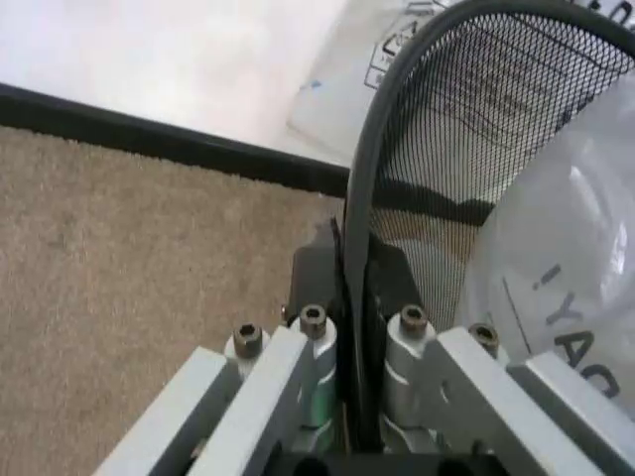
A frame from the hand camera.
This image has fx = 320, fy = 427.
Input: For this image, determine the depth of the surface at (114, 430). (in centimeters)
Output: 33 cm.
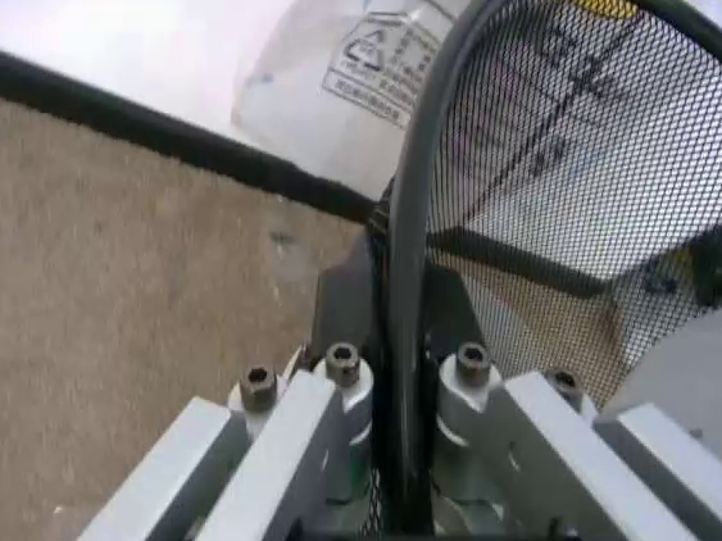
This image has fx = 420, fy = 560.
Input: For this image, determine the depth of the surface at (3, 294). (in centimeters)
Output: 38 cm.
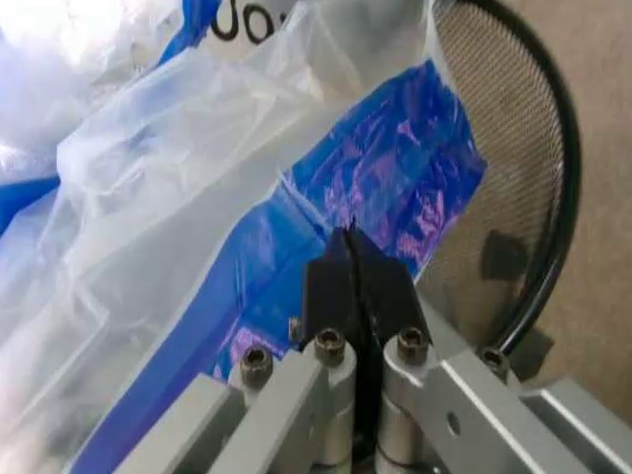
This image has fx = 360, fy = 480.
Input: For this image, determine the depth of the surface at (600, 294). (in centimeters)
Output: 45 cm.
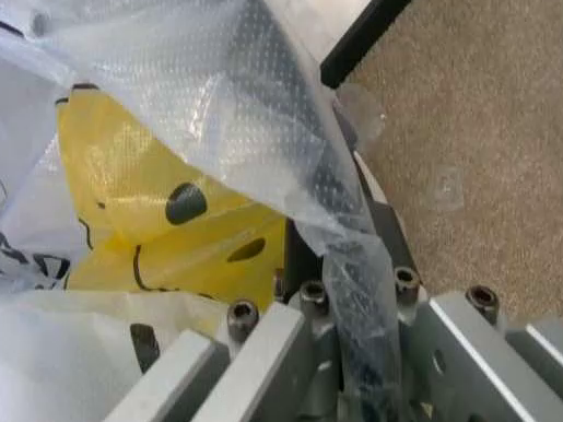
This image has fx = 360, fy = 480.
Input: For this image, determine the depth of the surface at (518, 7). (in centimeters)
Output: 39 cm.
